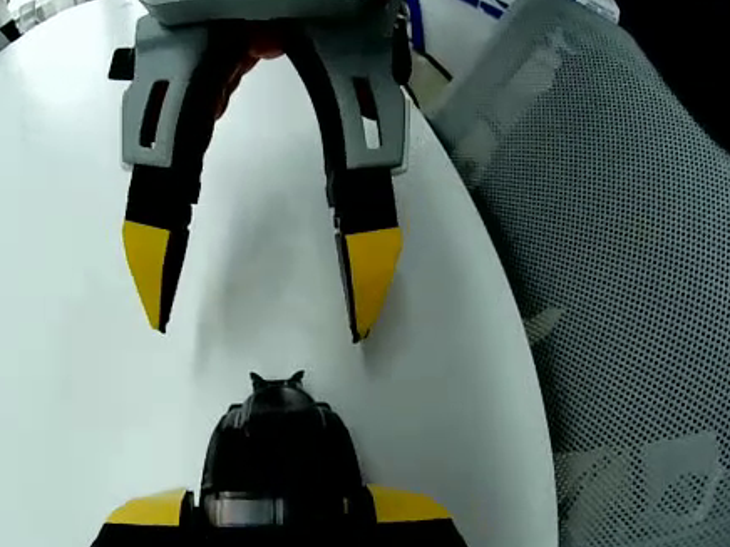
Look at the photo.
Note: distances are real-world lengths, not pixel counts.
pixel x=134, y=131 / pixel x=576, y=300 distance: 25.9 centimetres
pixel x=128, y=296 / pixel x=509, y=420 distance: 23.3 centimetres
pixel x=362, y=332 / pixel x=77, y=127 distance: 37.2 centimetres
